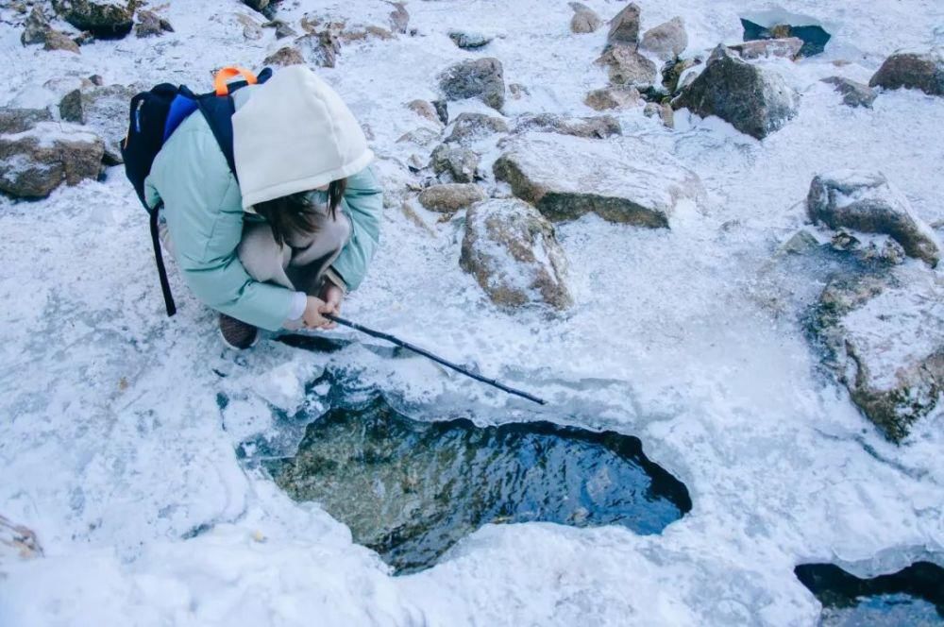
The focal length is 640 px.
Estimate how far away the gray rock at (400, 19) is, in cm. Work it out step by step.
Edges: (399, 2), (399, 33)
Physical size ≈ 32.8 cm
Apparent size = 33 - 2 = 31 px
Depth = focal length × physical size / apparent size = 640 × 32.8 / 31 = 677.2 cm
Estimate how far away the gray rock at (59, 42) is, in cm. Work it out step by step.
Edges: (43, 42), (78, 45)
Physical size ≈ 29.4 cm
Apparent size = √((78 - 43)² + (45 - 42)²) = 35 px
Depth = focal length × physical size / apparent size = 640 × 29.4 / 35 = 537.6 cm
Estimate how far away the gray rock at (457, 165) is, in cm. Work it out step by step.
Edges: (430, 162), (478, 162)
Physical size ≈ 31.6 cm
Apparent size = 478 - 430 = 48 px
Depth = focal length × physical size / apparent size = 640 × 31.6 / 48 = 421.3 cm
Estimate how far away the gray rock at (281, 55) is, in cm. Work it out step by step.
Edges: (263, 62), (303, 56)
Physical size ≈ 33.6 cm
Apparent size = √((303 - 263)² + (62 - 56)²) = 40 px
Depth = focal length × physical size / apparent size = 640 × 33.6 / 40 = 537.6 cm
